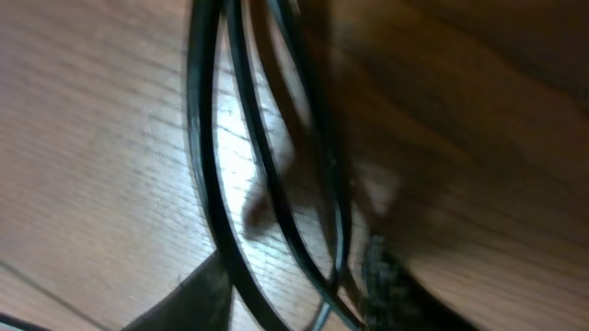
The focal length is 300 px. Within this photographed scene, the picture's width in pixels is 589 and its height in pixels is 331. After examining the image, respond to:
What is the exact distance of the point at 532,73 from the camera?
0.07 metres

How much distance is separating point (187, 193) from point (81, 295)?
3.74 inches

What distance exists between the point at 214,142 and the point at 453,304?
9.5 cm

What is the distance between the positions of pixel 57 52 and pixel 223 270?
0.261ft

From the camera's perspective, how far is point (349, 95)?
0.08 m

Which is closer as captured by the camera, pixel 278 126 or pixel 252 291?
pixel 278 126

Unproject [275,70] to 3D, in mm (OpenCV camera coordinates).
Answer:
(-4, -24, 76)

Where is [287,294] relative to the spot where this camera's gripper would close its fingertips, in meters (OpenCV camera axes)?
(-0.001, 0.015, 0.019)

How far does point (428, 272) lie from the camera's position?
9.6 cm

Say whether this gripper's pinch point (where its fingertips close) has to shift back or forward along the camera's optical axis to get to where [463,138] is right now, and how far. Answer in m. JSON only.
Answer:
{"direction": "back", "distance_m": 0.020}

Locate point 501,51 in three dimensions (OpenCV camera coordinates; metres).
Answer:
(0.046, -0.025, 0.065)

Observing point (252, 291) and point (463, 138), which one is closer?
point (463, 138)

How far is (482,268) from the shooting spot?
91 mm

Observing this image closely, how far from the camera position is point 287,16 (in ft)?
0.23

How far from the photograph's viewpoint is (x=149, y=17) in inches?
3.02

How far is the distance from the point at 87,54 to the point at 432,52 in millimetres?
92

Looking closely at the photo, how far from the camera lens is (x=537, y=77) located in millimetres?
66

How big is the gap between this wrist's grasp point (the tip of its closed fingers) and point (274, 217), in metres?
0.02

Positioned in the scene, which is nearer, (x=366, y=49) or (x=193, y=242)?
(x=366, y=49)

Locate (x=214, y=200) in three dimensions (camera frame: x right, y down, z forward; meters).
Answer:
(-0.024, 0.011, 0.093)

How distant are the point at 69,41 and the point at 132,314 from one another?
0.401ft

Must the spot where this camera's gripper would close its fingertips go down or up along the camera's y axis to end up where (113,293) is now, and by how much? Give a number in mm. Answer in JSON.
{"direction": "down", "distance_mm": 25}

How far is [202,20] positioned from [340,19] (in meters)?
0.03

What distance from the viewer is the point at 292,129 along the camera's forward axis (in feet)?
0.27

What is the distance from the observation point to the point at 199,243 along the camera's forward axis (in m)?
0.11
